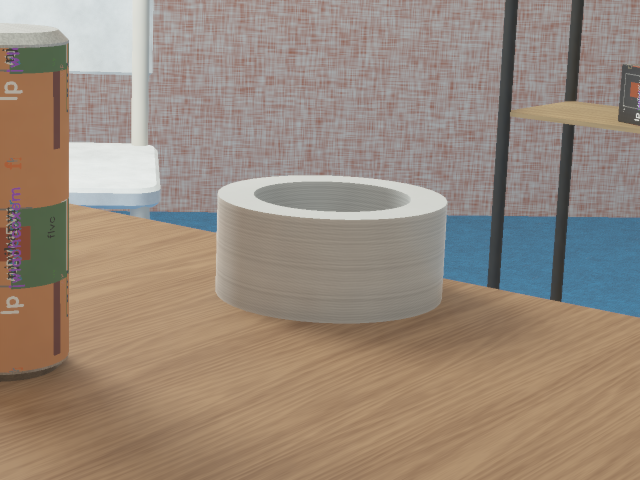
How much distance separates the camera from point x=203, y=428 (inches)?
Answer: The camera is 21.0 inches from point x=203, y=428.
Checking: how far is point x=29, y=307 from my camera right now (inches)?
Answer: About 22.4 inches from the camera.
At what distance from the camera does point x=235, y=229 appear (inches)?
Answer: It's about 27.0 inches away.
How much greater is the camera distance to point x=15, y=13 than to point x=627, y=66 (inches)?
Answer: Something like 22.2 inches.
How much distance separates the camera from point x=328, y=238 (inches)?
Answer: 26.2 inches, roughly.
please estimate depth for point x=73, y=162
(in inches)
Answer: It's about 91.5 inches away.
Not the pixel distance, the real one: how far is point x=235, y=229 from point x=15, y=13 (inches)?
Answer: Best guess: 72.9 inches.
